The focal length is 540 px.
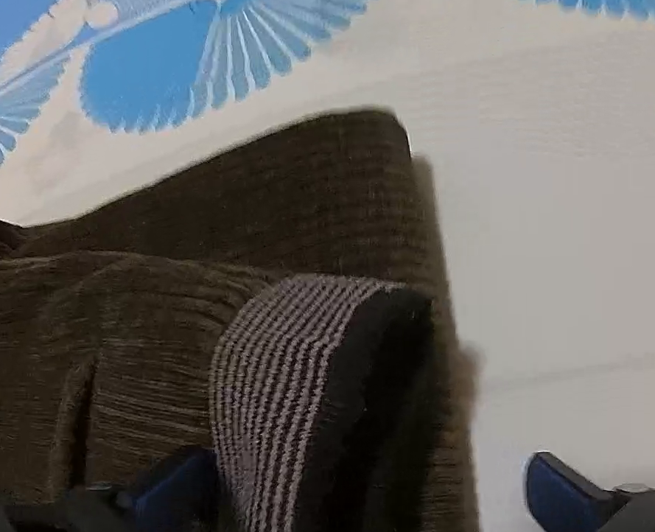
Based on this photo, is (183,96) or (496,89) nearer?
(496,89)

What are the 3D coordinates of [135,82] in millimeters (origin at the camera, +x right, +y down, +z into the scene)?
(-144, -139, 380)

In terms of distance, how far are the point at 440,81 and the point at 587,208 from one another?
109 mm

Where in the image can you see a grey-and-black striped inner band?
(292, 392)

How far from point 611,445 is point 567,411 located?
23 millimetres

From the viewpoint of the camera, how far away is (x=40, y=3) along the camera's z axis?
1.770 ft

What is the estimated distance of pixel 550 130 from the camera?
0.25 meters

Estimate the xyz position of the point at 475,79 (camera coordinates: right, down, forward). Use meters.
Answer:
(0.078, -0.102, 0.279)

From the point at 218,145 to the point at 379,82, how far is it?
99 mm

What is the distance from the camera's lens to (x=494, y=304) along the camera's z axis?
0.22m

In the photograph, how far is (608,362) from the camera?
0.651ft

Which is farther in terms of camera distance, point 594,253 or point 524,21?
point 524,21

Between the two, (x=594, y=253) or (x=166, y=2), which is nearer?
(x=594, y=253)

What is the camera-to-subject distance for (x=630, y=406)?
7.42 inches

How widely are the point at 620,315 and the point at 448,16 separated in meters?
0.20

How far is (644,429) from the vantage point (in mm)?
183

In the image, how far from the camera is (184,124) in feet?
1.10

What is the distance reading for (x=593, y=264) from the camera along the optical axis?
217mm
